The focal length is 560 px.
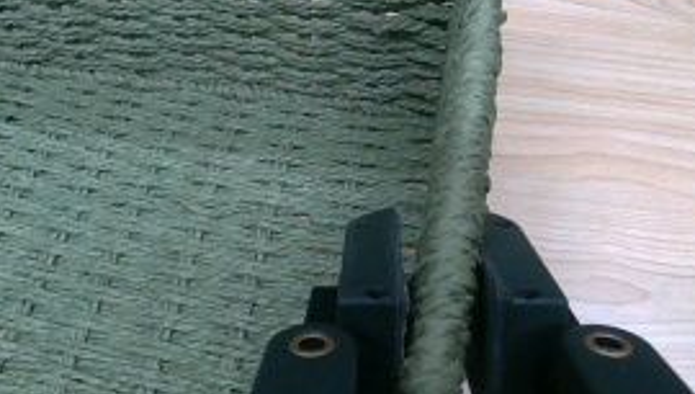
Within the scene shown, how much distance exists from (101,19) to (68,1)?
0.013 meters

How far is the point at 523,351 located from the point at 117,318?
0.492 feet

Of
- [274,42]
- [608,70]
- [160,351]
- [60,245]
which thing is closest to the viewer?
[160,351]

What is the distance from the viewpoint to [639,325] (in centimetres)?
18.6

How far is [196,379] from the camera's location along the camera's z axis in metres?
0.172

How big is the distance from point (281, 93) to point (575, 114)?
0.127 metres

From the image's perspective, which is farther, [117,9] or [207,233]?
[117,9]

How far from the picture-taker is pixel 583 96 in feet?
0.814

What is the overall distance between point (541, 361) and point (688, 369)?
140 millimetres

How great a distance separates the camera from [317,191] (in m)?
0.213

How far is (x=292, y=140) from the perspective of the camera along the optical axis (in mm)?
226

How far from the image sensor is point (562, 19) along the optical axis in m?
0.278

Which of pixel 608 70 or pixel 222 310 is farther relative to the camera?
pixel 608 70

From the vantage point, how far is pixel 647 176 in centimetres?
22.2

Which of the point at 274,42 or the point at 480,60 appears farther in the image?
the point at 274,42

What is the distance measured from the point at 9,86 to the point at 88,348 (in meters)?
0.130

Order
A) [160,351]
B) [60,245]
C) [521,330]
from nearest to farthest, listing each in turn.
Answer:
[521,330] → [160,351] → [60,245]

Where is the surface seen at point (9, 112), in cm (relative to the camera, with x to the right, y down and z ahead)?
(-13.8, -3.4, 23.6)

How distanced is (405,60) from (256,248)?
0.089m

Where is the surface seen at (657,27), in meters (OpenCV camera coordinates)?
(0.153, -0.084, 0.274)

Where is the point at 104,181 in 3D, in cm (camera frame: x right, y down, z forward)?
(-9.2, -0.5, 21.6)

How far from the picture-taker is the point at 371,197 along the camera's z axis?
0.211 meters

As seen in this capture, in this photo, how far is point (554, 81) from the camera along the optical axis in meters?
0.254
